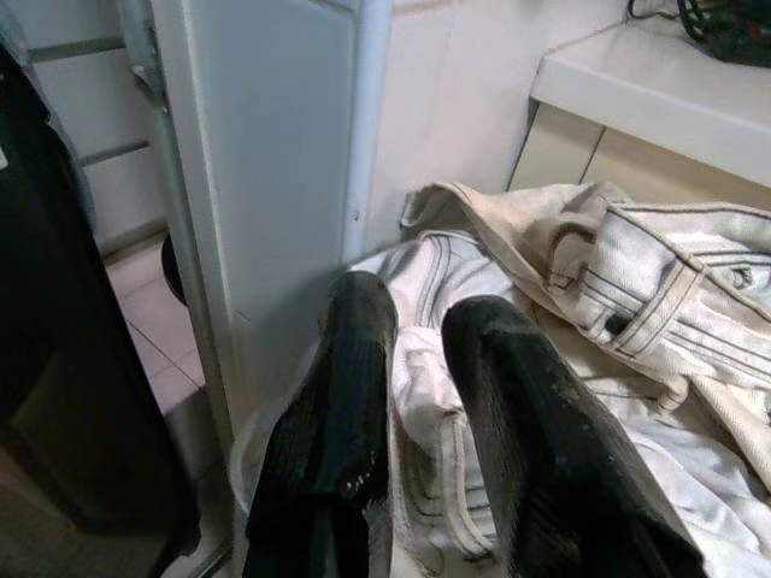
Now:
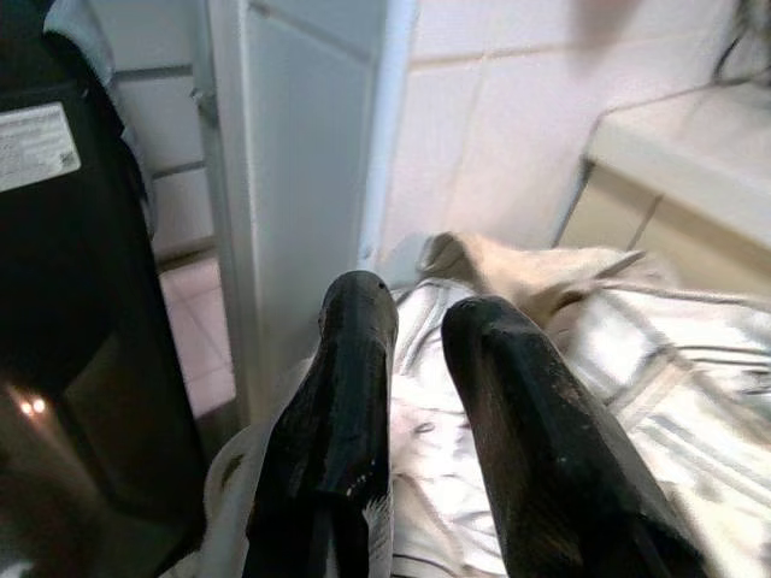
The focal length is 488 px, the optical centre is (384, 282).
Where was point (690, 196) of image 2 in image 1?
[630, 125]
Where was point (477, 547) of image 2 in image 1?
hidden
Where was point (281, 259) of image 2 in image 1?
[250, 238]
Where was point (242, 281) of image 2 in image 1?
[204, 268]
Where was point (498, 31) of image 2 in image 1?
out of view
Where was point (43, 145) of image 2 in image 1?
out of view
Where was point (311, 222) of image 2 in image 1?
[285, 193]
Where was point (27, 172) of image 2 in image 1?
out of view
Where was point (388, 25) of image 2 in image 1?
out of view
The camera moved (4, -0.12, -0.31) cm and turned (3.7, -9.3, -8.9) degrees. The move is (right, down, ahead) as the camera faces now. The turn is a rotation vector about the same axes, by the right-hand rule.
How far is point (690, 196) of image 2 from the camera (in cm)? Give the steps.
In image 1: (630, 125)
Lens distortion: small
Without the rotation = (630, 125) rotated by (-3.7, 9.3, 8.9) degrees = (755, 194)
Disparity in x = 755 - 690 = 65 px
Pixels from centre = 755 - 384 = 371 px
Depth = (focal length × move right - pixels from centre × move ahead) / disparity = (488 × 4 - 371 × (-0.31)) / 65 = (1952 - (-115.01)) / 65 = 2067.01 / 65 = 31.8 cm
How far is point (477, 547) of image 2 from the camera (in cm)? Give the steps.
In image 1: hidden, so can't triangulate
Depth by eye ≈ 15.3 cm
